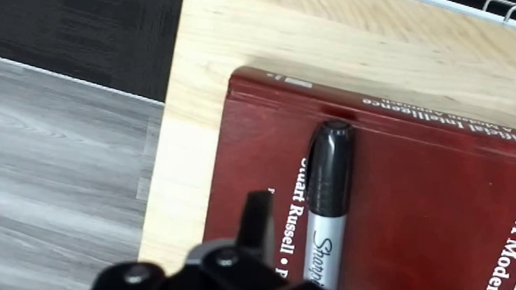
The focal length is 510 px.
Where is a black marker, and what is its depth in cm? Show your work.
Position in the image: (330, 158)
Opposite edges: (308, 204), (348, 207)
Apparent size = √((348 - 308)² + (207 - 204)²) = 40 px
Real size ≈ 2.2 cm
Distance from the camera = focal length · real size / apparent size = 510 · 2.2 / 40 = 28.1 cm
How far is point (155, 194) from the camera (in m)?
0.342
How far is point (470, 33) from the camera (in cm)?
29.8
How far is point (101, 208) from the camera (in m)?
1.334
